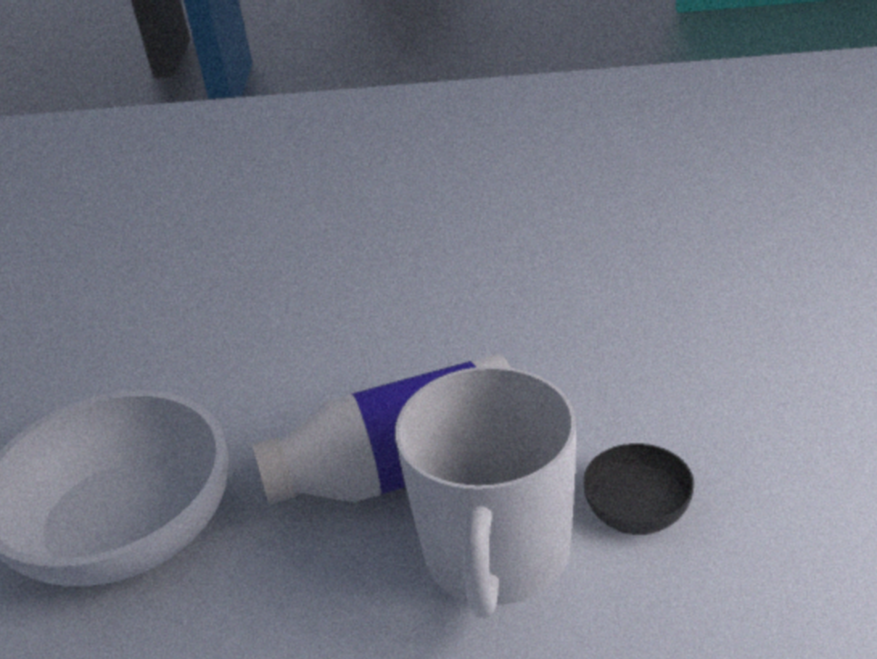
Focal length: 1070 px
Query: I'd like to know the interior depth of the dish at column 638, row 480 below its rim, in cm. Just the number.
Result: 1
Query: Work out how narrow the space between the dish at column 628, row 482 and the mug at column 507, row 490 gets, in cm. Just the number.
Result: 1
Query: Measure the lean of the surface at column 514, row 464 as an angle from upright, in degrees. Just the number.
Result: 4
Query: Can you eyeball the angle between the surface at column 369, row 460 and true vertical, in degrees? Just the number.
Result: 25
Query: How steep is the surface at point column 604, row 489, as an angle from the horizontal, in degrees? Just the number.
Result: 1
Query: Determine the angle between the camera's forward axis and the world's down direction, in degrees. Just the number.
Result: 53
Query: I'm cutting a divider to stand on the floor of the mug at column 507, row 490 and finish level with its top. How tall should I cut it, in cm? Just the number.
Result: 7
